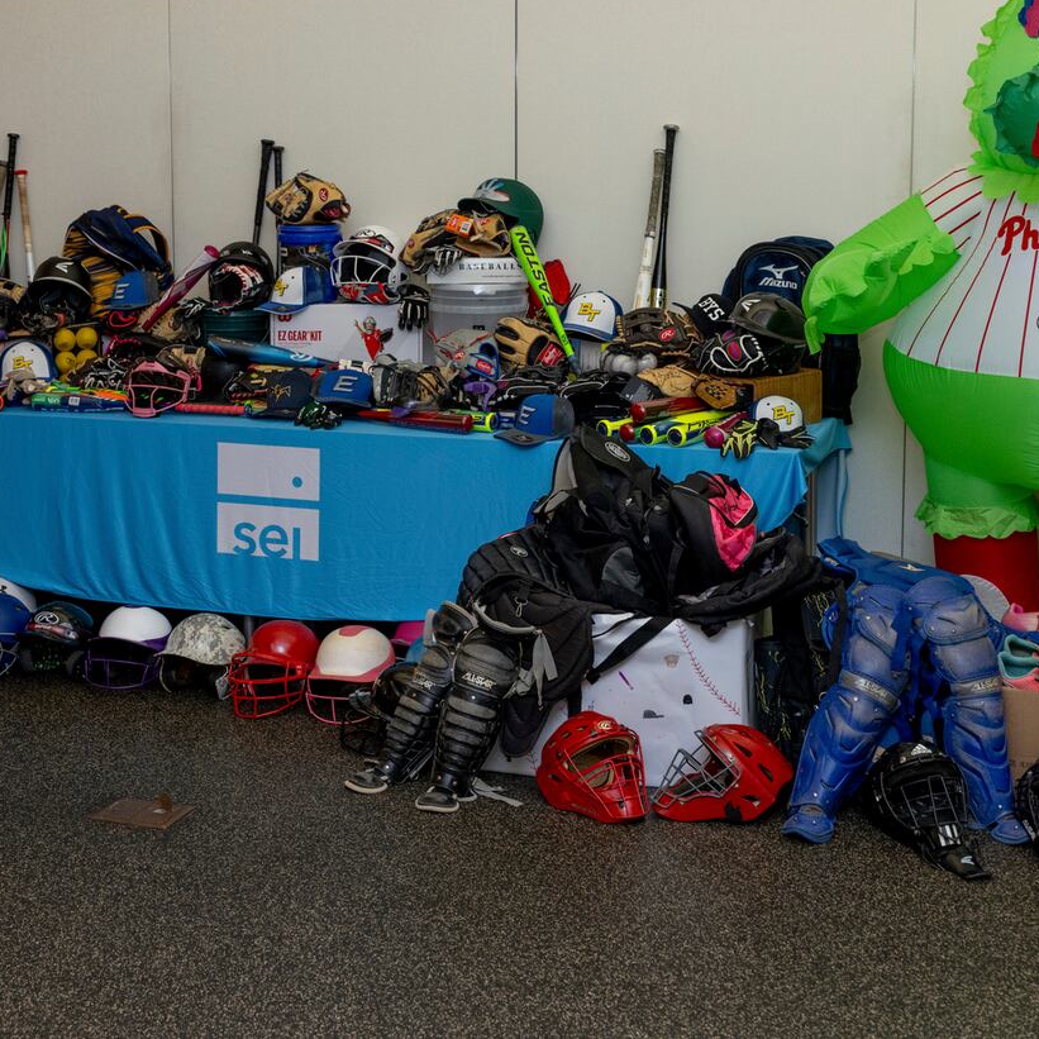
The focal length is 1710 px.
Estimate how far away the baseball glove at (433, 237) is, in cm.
490.6
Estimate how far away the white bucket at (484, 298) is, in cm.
488.3
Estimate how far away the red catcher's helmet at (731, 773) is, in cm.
366.6
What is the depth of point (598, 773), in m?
3.73
